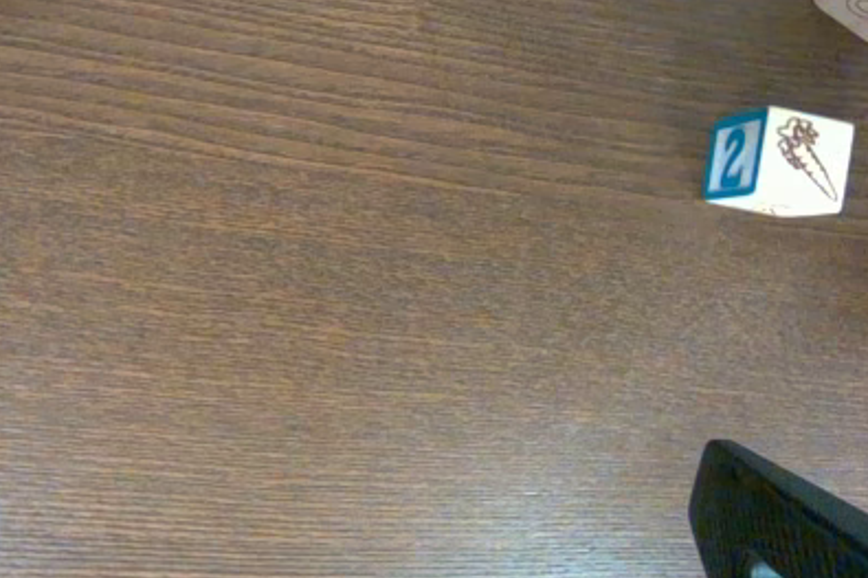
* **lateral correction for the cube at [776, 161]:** right
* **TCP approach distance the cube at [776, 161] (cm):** 14.4
